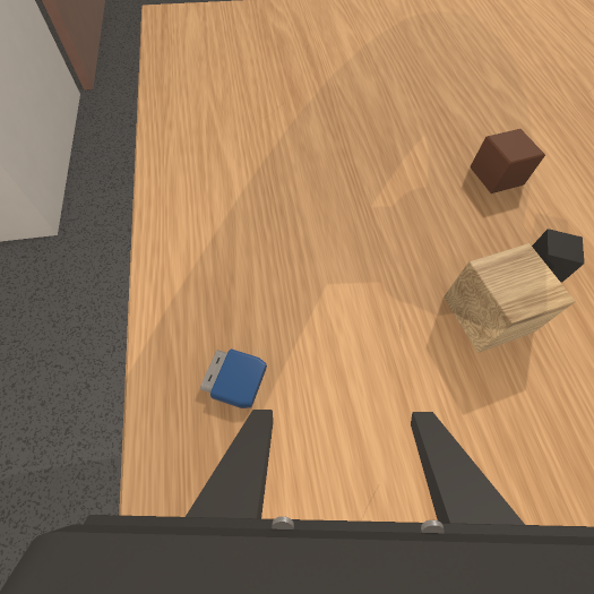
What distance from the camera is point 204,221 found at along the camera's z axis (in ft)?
1.063

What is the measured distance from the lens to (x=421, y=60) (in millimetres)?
452

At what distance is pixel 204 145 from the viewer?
0.370 metres

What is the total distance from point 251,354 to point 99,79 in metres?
2.187

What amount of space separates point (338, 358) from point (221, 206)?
16.6cm

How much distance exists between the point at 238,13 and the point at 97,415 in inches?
41.85

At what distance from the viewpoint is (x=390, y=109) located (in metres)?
0.405

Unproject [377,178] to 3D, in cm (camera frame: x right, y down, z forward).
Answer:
(7.4, -10.9, 35.4)

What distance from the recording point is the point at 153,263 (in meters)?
0.302

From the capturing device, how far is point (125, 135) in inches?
67.45

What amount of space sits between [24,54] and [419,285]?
1722mm

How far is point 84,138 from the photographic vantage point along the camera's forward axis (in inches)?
66.74

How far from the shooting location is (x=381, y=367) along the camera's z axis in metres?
0.264

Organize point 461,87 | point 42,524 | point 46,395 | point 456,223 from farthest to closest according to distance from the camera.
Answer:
point 46,395
point 42,524
point 461,87
point 456,223

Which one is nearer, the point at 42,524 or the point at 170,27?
the point at 170,27

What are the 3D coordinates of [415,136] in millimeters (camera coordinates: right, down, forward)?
(118, -160, 385)

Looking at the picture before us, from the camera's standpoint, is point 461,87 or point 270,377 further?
point 461,87

